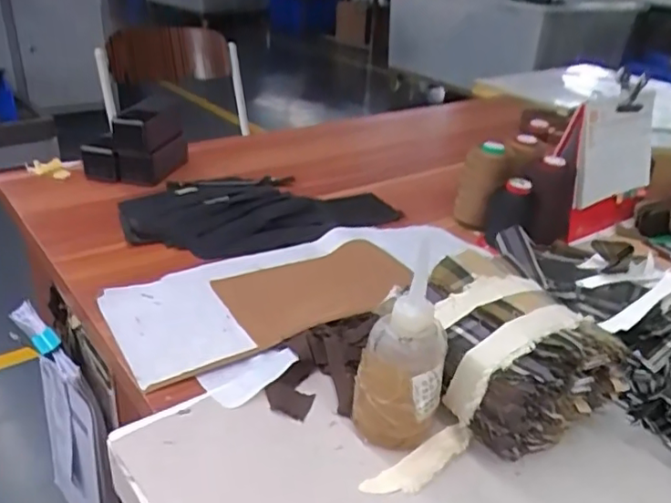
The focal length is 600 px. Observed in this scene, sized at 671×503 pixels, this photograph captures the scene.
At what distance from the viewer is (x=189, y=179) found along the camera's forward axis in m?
0.901

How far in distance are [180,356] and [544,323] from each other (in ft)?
1.038

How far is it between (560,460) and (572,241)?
410 millimetres

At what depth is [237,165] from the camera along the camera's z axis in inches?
37.75

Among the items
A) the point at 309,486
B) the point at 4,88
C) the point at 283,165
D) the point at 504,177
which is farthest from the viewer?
the point at 4,88

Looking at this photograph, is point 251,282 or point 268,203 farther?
point 268,203

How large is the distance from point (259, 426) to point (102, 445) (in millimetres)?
323

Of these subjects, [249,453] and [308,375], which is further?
[308,375]

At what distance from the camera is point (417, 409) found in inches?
17.52

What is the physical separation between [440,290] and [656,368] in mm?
200

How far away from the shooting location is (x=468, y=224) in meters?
0.832

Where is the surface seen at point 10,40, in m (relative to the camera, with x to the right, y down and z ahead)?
(-1.043, -0.677, 1.921)

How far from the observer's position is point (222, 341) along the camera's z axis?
0.571m

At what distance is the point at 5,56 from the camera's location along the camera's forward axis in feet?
6.782

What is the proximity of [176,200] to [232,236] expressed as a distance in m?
0.098

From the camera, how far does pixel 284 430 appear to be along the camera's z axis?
0.474 m

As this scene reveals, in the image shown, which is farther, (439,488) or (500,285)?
(500,285)

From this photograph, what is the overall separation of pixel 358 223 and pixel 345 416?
363 mm

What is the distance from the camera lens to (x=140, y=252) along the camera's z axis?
0.702m

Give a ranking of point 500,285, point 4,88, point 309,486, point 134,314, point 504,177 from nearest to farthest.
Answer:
point 309,486, point 500,285, point 134,314, point 504,177, point 4,88

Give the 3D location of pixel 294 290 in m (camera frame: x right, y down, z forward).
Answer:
(-0.049, 0.046, 0.711)

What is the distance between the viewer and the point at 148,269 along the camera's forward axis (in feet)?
2.221

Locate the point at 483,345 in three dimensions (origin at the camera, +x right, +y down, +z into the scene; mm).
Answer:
(113, 72, 457)
